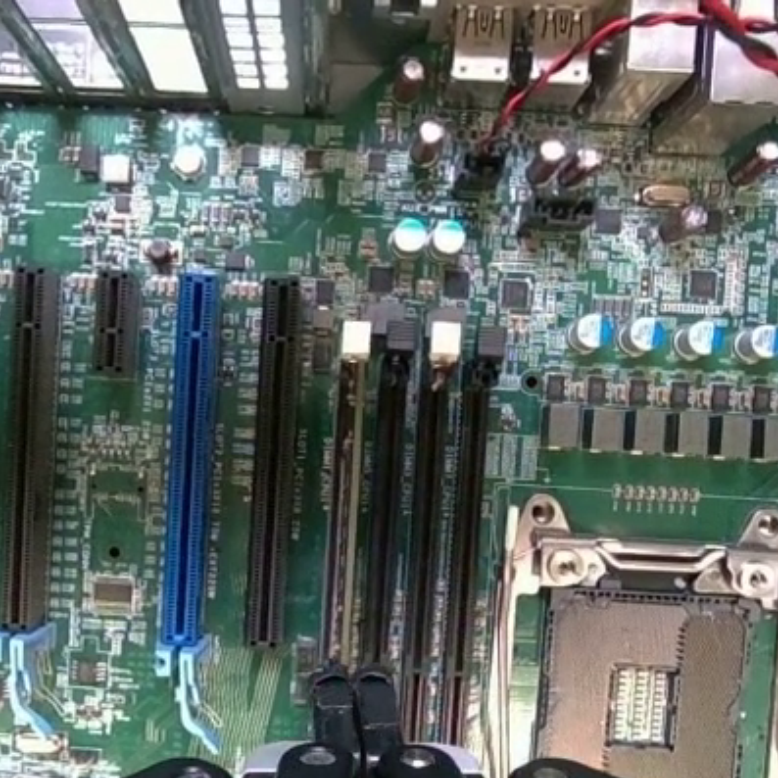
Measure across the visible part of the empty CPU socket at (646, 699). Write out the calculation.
Physical span ≈ 4.7 cm
Edge pixels: (547, 690), (738, 708)
Apparent span = √((738 - 547)² + (708 - 690)²) = 192 px
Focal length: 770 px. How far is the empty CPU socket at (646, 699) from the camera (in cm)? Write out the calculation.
Distance from the camera = focal length · physical span / apparent span = 770 · 4.7 / 192 = 18.8 cm
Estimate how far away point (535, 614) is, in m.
0.192
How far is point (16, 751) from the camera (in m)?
0.199
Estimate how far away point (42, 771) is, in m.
0.199
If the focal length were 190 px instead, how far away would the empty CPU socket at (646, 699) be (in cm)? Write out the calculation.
Distance from the camera = focal length · physical span / apparent span = 190 · 4.7 / 192 = 4.7 cm
